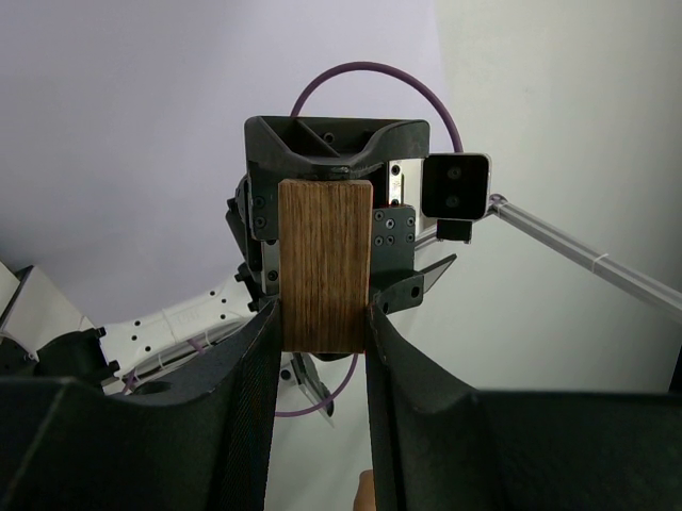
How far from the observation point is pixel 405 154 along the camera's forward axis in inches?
9.10

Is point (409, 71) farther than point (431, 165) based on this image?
Yes

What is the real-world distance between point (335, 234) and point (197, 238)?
72.6cm

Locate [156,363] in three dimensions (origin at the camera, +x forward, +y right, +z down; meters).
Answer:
(0.550, -0.243, 0.140)

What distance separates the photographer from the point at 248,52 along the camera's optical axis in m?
0.697

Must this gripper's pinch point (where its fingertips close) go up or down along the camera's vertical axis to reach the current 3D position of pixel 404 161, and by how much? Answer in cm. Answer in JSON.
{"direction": "up", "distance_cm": 7.5}

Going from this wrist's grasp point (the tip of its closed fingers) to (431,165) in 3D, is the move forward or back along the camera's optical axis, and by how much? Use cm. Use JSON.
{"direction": "forward", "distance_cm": 12.6}

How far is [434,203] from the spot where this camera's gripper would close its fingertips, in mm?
156

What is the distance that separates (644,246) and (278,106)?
161.3 centimetres

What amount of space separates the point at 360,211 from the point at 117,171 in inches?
27.19

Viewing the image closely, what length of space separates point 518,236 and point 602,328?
2.924ft

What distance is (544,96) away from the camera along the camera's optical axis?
1.089 m

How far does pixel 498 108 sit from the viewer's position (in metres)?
1.043

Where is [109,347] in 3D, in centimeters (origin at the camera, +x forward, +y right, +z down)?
(51.9, -28.9, 11.2)

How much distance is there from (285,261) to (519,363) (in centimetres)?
173.9

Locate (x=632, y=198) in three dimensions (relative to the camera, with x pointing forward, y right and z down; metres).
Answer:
(1.462, 1.039, -0.212)

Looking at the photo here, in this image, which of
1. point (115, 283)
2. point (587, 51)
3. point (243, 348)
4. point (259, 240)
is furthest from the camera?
point (587, 51)

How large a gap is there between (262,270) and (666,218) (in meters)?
1.929

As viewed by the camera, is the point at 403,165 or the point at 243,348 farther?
the point at 403,165

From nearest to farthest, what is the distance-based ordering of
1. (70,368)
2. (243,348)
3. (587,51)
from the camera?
(243,348) < (70,368) < (587,51)

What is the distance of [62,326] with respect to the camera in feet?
2.452

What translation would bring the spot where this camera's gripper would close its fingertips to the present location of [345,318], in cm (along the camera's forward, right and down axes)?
(-0.3, 0.8, 0.4)

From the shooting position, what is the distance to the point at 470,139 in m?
1.051

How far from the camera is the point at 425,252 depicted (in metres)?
1.133

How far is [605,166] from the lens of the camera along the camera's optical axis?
1322 millimetres

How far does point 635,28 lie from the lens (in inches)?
43.84

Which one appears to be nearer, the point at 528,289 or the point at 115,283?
the point at 115,283
